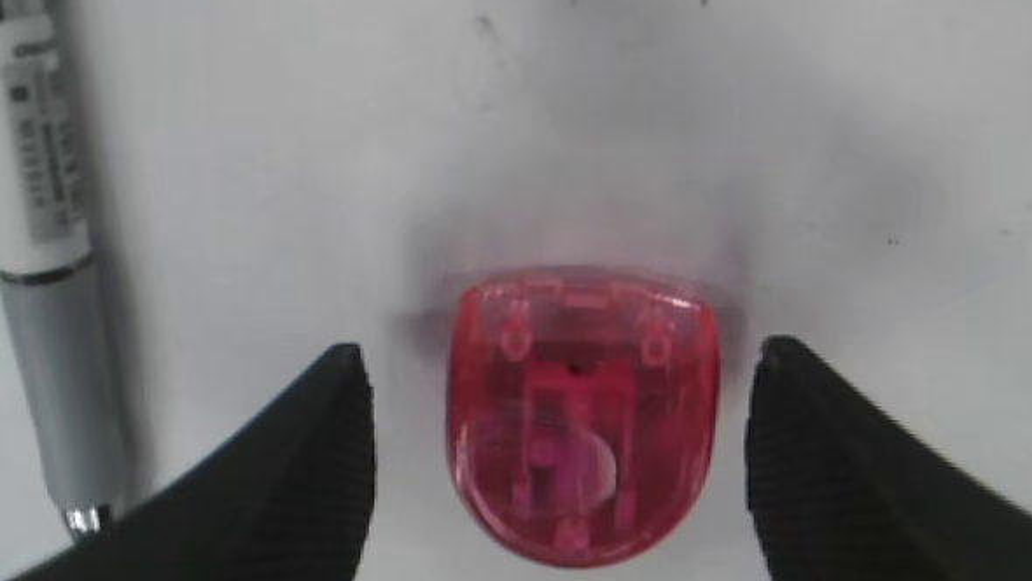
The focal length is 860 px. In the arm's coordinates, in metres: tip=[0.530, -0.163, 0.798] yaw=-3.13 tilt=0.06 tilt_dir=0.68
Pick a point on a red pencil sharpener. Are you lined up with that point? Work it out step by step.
Red pencil sharpener: pixel (585, 413)
Where the gripper would land: (554, 365)
Offset right in the picture ≈ 0.005 m
Offset up in the picture ≈ -0.002 m
Picture right, in the arm's axes = (cos(yaw), sin(yaw)) = (cos(-3.13), sin(-3.13)) = (-1.000, -0.012)
Picture up, in the arm's axes = (-sin(yaw), cos(yaw)) = (0.012, -1.000)
Move = offset right · picture right + offset up · picture up = 0.005 · (-1.000, -0.012) + (-0.002) · (0.012, -1.000) = (-0.005, 0.002) m
New position = tip + move = (0.530, -0.163) + (-0.005, 0.002) = (0.525, -0.161) m
Distance to move = √((-0.005)² + 0.002²) = 0.005 m
Lined up (within 0.02 m)? 0.005 < 0.02, so yes
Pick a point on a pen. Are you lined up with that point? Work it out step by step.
Pen: pixel (51, 289)
Where the gripper would land: (554, 365)
Offset right in the picture ≈ -0.068 m
Offset up in the picture ≈ 0.012 m
Picture right, in the arm's axes = (cos(yaw), sin(yaw)) = (cos(-3.13), sin(-3.13)) = (-1.000, -0.012)
Picture up, in the arm's axes = (-sin(yaw), cos(yaw)) = (0.012, -1.000)
Move = offset right · picture right + offset up · picture up = -0.068 · (-1.000, -0.012) + 0.012 · (0.012, -1.000) = (0.068, -0.011) m
New position = tip + move = (0.530, -0.163) + (0.068, -0.011) = (0.598, -0.174) m
Distance to move = √(0.068² + (-0.011)²) = 0.069 m
Lined up (within 0.02 m)? 0.069 ≥ 0.02, so no
